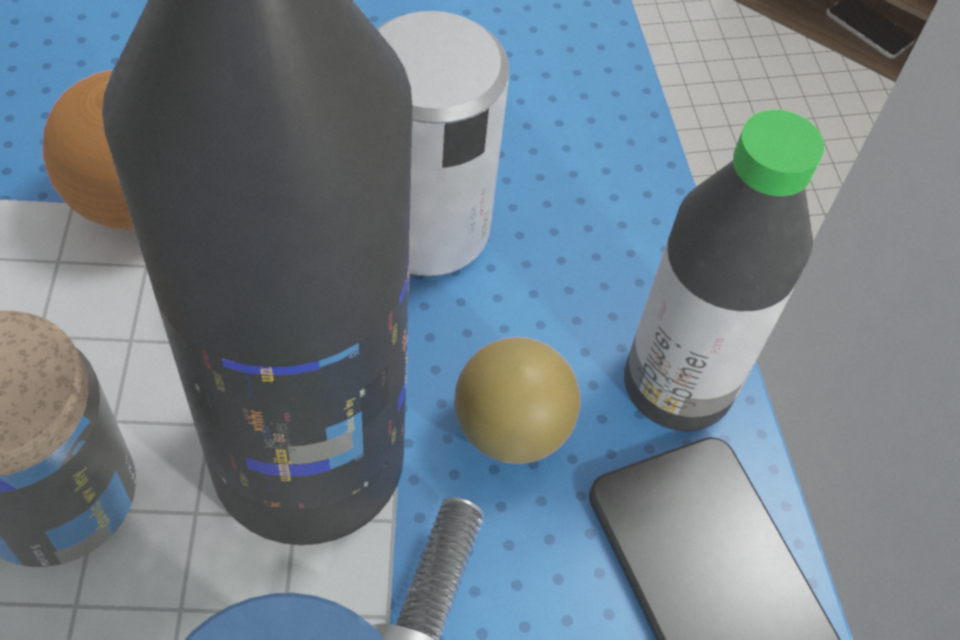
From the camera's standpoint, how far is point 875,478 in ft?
3.41

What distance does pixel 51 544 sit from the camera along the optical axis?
468mm

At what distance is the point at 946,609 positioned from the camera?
0.94 meters

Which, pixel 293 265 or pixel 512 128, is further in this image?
pixel 512 128

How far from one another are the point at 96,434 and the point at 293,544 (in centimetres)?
10.4

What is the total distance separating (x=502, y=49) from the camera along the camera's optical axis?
508 mm

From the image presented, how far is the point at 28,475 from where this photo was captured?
42.4cm

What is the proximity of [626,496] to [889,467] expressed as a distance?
22.69 inches

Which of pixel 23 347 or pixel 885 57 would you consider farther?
pixel 885 57

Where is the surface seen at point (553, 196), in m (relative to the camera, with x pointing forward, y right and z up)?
(0.620, 0.039, 0.066)

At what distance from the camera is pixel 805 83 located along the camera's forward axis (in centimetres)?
196.7

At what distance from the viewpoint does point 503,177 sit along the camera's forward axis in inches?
24.59

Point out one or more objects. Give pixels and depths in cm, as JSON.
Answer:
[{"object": "ball", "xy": [517, 400], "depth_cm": 49.0}, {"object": "can", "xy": [451, 134], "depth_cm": 49.2}]

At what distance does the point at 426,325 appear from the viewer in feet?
1.87

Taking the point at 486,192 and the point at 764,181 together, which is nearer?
the point at 764,181

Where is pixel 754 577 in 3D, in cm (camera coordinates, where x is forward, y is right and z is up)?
(50.3, 11.9, -11.2)

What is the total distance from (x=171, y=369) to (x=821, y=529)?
814mm

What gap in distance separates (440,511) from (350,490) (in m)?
0.05
